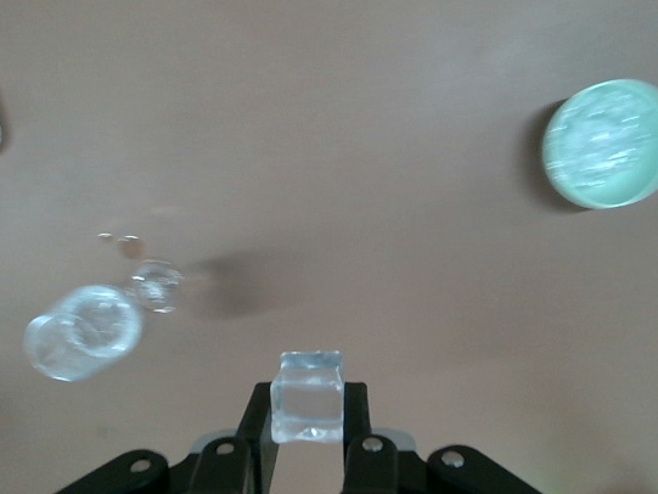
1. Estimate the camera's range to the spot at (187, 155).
It's 57.3 centimetres away.
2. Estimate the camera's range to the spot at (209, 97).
It's 55.7 centimetres away.
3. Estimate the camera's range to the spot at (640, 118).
It's 50.2 centimetres away.
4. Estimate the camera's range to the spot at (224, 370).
It's 62.5 centimetres away.
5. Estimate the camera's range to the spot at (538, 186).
It's 55.1 centimetres away.
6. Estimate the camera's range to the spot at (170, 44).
It's 54.8 centimetres away.
